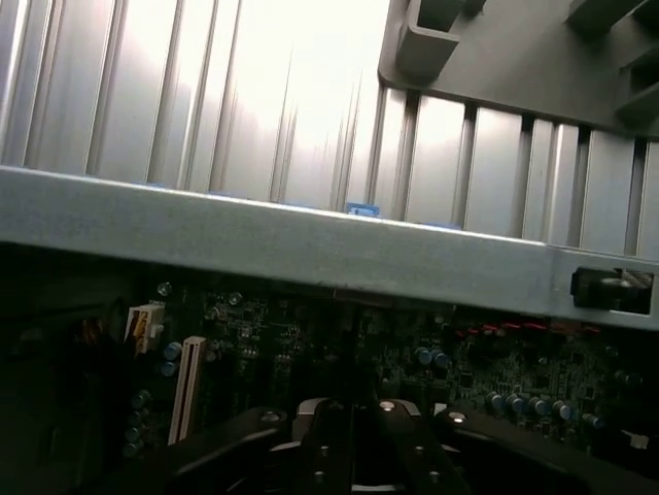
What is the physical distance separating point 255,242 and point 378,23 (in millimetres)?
239

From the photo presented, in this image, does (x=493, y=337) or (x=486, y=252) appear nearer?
(x=486, y=252)

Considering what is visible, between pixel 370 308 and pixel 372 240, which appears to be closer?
pixel 372 240

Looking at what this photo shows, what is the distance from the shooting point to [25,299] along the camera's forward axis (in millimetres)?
147

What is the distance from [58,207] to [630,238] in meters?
0.32

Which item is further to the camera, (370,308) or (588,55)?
(588,55)

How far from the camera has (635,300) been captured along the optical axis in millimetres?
94

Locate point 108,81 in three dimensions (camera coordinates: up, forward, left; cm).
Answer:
(11.0, 25.9, 14.2)

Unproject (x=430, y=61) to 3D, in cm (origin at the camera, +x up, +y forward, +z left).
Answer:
(11.7, 24.6, -6.3)

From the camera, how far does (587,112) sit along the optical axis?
0.876ft

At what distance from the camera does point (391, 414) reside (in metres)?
0.11

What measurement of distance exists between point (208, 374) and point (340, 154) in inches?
6.20

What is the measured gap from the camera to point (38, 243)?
0.09m

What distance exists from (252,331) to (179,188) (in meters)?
0.10

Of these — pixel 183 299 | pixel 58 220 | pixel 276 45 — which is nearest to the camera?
pixel 58 220

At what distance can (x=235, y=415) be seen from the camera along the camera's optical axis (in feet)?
0.76

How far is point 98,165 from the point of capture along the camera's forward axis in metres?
0.26

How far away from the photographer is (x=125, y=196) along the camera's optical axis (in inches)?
3.51

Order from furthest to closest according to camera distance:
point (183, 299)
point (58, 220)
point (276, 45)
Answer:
1. point (276, 45)
2. point (183, 299)
3. point (58, 220)

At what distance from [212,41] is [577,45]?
9.56 inches

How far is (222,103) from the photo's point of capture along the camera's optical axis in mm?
261

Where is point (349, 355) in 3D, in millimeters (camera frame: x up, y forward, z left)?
(-60, 238, -12)

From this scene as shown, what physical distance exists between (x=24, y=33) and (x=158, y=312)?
205 millimetres
